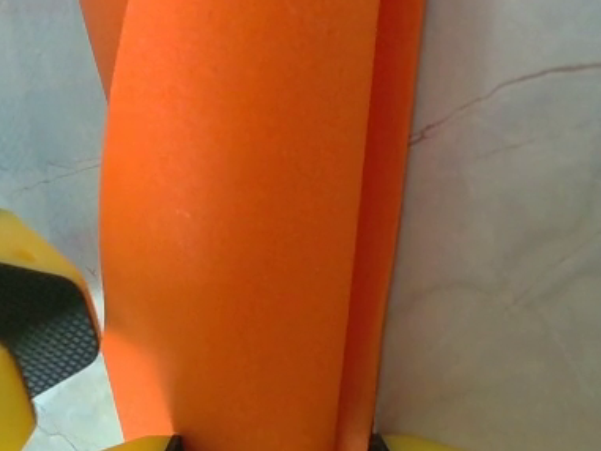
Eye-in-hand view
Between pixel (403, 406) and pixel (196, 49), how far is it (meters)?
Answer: 0.05 meters
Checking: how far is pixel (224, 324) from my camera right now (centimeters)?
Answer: 8 centimeters
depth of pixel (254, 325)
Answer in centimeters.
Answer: 8 centimeters
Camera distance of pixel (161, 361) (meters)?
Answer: 0.09 meters
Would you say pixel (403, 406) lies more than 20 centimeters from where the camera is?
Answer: No
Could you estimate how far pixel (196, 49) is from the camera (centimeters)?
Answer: 7 centimeters
